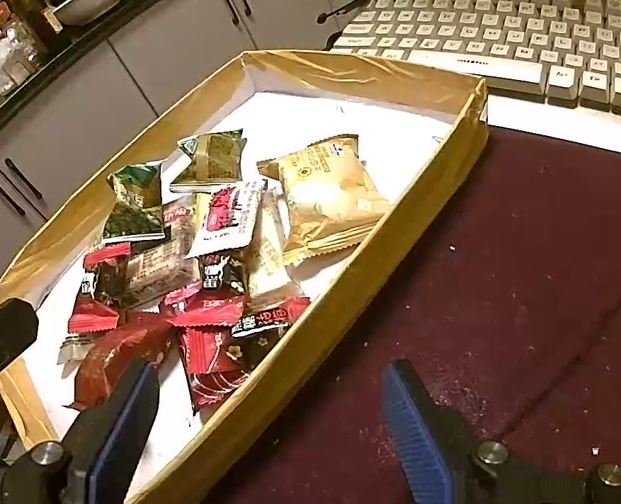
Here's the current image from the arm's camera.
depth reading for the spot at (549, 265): 19.3 centimeters
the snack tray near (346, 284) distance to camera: 18.1 centimeters
